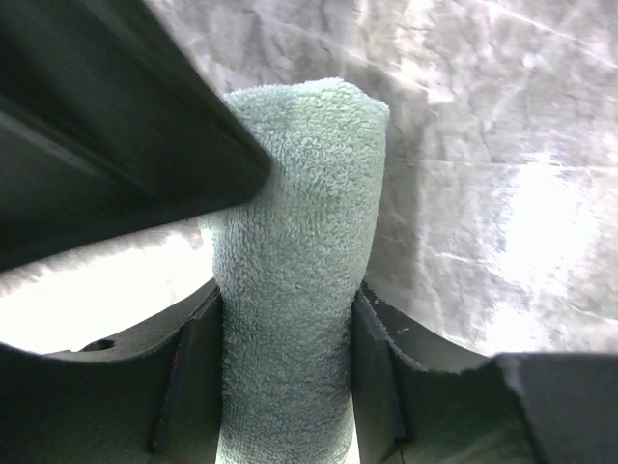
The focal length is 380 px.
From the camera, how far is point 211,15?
140 millimetres

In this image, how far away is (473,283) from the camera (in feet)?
0.458

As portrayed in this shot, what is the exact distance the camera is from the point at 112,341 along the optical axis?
0.254ft

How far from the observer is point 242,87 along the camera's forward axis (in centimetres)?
14.4

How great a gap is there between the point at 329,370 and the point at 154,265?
105 mm

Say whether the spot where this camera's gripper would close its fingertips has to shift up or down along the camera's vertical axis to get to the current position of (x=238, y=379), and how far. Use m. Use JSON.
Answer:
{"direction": "down", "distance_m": 0.026}

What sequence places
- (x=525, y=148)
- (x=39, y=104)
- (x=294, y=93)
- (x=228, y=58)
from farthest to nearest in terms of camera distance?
(x=228, y=58) > (x=525, y=148) > (x=294, y=93) > (x=39, y=104)

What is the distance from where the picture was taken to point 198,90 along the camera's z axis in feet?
0.221

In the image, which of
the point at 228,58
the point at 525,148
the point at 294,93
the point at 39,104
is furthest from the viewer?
the point at 228,58

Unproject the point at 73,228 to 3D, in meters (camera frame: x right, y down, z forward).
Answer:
(-0.040, -0.001, 0.063)

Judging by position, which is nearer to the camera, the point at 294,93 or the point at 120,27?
the point at 120,27

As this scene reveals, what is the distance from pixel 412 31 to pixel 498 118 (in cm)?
4.0

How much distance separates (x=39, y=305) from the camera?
8.34 inches

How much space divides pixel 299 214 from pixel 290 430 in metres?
0.068

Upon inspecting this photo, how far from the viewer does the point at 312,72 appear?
0.135m

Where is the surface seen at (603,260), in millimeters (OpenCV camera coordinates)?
(99, 9, 125)

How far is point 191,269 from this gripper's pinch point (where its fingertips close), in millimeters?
54

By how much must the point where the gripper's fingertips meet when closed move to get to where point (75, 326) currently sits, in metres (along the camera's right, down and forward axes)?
(-0.123, 0.033, 0.058)

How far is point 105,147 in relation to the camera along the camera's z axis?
0.202ft

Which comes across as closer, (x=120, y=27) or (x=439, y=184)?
(x=120, y=27)

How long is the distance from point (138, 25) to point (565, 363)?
69 millimetres

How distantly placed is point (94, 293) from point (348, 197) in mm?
158

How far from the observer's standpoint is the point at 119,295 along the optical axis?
0.630 ft

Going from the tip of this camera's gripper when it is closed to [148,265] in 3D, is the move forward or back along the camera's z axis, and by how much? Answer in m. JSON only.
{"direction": "forward", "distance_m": 0.032}

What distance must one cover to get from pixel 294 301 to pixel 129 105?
0.223 ft

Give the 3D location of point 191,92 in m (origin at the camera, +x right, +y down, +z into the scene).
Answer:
(-0.021, -0.025, 0.067)

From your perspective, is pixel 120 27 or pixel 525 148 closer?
pixel 120 27
